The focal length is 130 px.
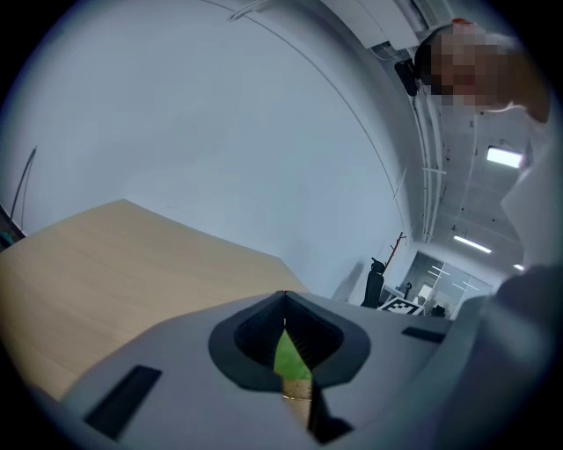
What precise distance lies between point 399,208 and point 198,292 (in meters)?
2.740

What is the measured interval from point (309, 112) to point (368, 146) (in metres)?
0.728

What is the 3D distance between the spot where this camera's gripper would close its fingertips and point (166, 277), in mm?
349

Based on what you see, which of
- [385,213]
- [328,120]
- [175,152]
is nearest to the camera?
[175,152]

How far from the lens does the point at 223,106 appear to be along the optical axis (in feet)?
1.624

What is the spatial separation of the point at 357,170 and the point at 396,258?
9.686 feet

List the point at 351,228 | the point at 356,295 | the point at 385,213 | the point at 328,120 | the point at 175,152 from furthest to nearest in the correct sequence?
the point at 356,295
the point at 385,213
the point at 351,228
the point at 328,120
the point at 175,152

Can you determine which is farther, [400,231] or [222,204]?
[400,231]

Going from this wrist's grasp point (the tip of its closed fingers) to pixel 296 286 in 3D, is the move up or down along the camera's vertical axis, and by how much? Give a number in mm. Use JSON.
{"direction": "down", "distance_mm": 249}

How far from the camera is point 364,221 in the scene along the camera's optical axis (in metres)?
1.319

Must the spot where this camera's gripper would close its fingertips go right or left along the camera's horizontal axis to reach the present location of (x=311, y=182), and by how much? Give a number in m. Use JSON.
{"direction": "right", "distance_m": 0.195}

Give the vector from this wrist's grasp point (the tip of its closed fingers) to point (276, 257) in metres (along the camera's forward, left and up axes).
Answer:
(0.773, 0.042, -0.169)

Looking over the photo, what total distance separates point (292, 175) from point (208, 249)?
61.6cm

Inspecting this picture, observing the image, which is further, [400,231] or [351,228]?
[400,231]

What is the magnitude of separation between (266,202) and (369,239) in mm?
1462

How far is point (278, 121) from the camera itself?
64.0 centimetres

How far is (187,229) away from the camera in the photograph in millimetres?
564

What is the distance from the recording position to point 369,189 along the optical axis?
3.923 ft

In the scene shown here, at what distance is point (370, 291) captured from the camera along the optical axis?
125.3 centimetres

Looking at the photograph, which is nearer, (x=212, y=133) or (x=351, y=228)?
(x=212, y=133)

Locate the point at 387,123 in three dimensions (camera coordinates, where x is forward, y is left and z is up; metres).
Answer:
(1.101, -1.268, 1.224)

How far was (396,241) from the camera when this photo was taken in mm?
2165

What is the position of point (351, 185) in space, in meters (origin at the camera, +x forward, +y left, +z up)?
(1.051, -0.605, 0.350)

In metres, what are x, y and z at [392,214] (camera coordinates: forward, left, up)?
(1.699, -1.715, 0.174)

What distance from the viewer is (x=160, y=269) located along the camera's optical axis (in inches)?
10.66

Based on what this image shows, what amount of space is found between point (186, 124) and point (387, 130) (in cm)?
194.8

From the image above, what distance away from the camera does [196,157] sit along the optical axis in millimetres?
528
